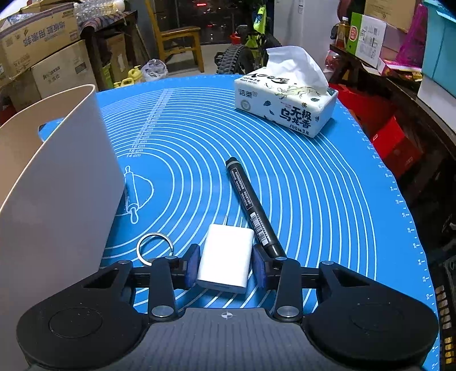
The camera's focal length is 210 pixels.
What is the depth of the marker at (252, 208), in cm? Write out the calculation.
True span ≈ 1.5 cm
Opposite edges: (245, 212), (261, 205)
Apparent span = √((261 - 245)² + (212 - 205)²) = 17 px
Depth = focal length × true span / apparent span = 210 × 1.5 / 17 = 18.5 cm
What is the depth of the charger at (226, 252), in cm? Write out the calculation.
True span ≈ 4.9 cm
Opposite edges: (221, 291), (230, 225)
Apparent span = √((230 - 221)² + (291 - 225)²) = 67 px
Depth = focal length × true span / apparent span = 210 × 4.9 / 67 = 15.4 cm
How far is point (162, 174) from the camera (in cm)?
23.1
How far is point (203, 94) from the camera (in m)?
0.353
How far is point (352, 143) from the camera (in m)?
0.258
